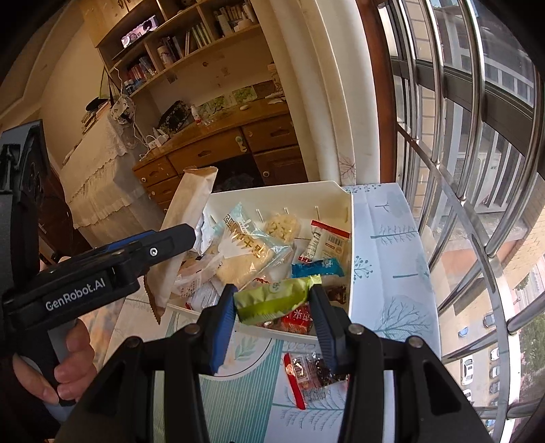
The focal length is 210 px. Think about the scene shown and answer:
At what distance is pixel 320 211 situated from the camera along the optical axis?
15.14 inches

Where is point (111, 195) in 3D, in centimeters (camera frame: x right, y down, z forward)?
(-120.8, -29.6, 119.9)

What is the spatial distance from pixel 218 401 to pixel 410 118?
759 mm

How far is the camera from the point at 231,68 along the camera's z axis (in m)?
1.05

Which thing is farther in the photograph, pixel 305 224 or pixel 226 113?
pixel 226 113

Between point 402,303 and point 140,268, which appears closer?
point 140,268

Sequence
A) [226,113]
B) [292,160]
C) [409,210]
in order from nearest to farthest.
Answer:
[409,210] → [292,160] → [226,113]

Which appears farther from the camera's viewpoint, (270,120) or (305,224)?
(270,120)

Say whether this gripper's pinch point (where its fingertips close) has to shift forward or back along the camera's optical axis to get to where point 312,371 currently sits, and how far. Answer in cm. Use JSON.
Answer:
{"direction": "forward", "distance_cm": 9.7}

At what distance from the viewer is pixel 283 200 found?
38.8cm

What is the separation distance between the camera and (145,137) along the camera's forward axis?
121.6 centimetres

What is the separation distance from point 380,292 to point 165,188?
1.37m

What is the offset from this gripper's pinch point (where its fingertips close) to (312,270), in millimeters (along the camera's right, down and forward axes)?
(54, 13, 154)

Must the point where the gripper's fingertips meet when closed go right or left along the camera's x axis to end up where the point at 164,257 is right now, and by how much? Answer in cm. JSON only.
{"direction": "left", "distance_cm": 7.0}

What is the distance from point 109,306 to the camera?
57.3 cm

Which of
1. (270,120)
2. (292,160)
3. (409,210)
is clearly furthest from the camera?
(292,160)

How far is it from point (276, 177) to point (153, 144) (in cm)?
95.2

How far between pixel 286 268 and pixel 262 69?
133.1 cm

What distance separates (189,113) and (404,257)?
1635 millimetres

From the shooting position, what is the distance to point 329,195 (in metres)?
0.35

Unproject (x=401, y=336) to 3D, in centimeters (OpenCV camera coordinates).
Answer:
(17.5, 13.8, 21.9)

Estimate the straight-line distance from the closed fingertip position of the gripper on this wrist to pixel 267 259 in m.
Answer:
0.18

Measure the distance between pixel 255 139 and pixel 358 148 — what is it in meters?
0.68

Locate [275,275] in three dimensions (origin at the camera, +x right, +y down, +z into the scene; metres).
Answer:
(0.003, 0.063, 0.319)

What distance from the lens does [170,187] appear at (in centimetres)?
123.4

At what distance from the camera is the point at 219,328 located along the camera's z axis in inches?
3.07

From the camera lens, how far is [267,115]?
819 mm
